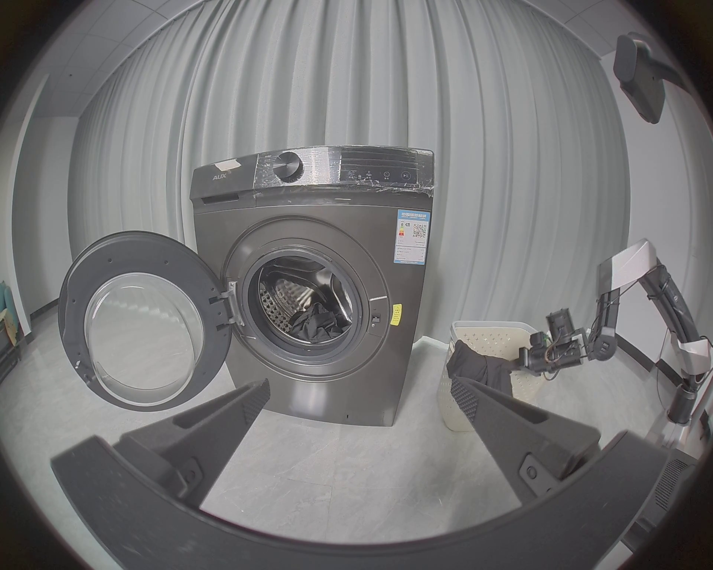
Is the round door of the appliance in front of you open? Yes, the round door is swung open to the left.
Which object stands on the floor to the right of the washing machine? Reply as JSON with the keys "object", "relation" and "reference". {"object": "laundry basket", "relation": "next to", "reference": "washing machine"}
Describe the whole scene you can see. A dark grey front-loading washing machine stands on a pale floor in front of a light grey curtain, with dark fabric inside its drum. To its right is a cream basket with dark cloth hanging over its edge, and a robotic arm reaches in from the right. The two dark jaws of your gripper show in the foreground.
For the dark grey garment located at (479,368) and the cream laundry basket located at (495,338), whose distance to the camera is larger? I'd go with the cream laundry basket.
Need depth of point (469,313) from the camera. Point (469,313) sits about 41.1 in away.
